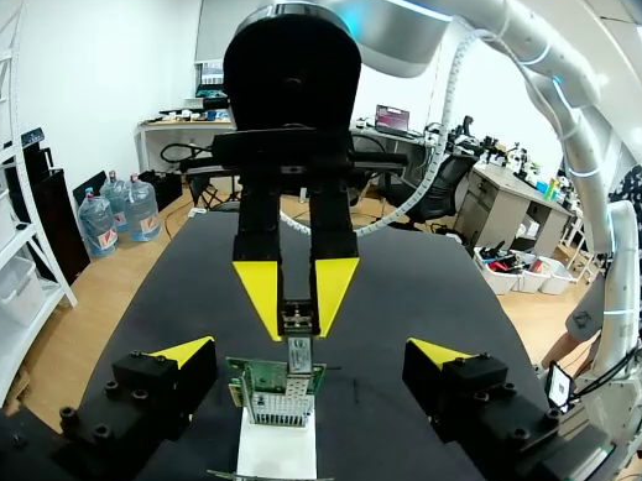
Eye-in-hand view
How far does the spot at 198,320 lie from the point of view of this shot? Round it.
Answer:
13 inches
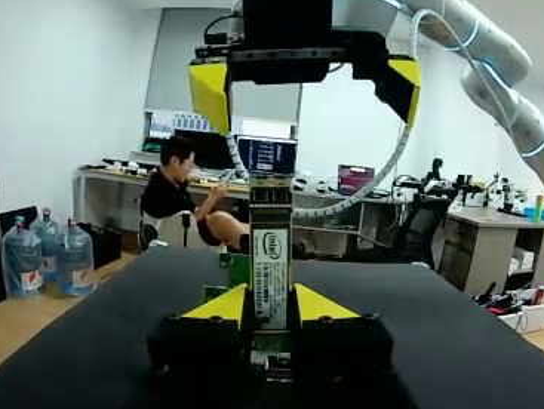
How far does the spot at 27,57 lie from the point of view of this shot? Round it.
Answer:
59 inches
